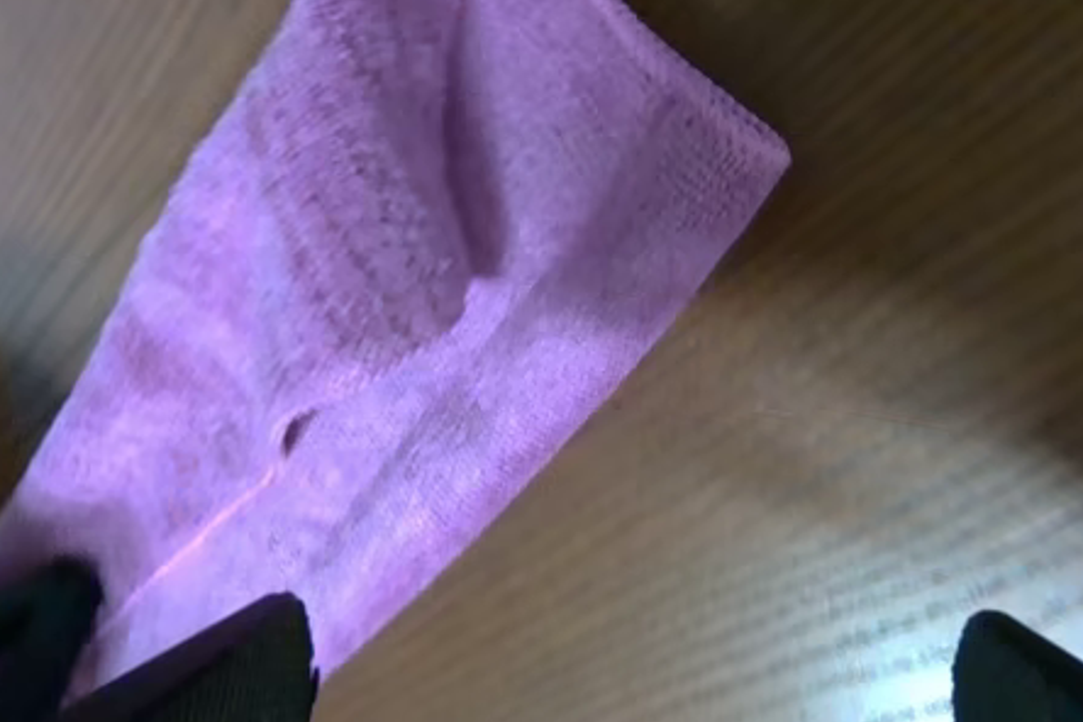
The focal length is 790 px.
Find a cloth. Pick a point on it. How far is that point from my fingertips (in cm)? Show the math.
Where the fingertips would meet: at (627, 667), depth ≈ 9.5 cm
Cloth: at (476, 184), depth ≈ 15.5 cm
Forward = object depth - fingertip depth = 15.5 - 9.5 = 6.0 cm
Right of the fingertips ≈ -3.0 cm
Down from the fingertips ≈ -7.3 cm
Total distance = √(forward² + right² + down²) = √(6.0² + (-3.0)² + (-7.3)²) = 9.9 cm
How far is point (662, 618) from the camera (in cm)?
16.1
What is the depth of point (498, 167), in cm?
15.3
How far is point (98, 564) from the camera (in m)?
0.244
